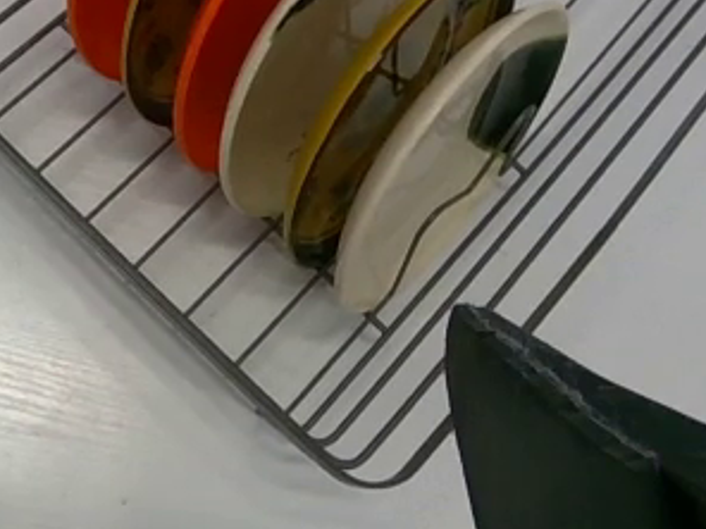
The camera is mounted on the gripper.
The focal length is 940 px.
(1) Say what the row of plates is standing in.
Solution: a metal wire rack
(2) Kindly provide the distance between the spot at x=394, y=430 and the cream plate near x=447, y=153.
Solution: 13.9 cm
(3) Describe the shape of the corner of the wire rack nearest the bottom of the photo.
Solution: The corner of the rack is rounded.
(4) For the log: distance between the spot at x=223, y=249 and the spot at x=17, y=13?
Solution: 14.6 cm
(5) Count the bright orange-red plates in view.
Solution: There are two bright orange-red plates.
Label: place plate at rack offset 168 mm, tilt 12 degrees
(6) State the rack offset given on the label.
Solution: The rack offset is 168 mm.
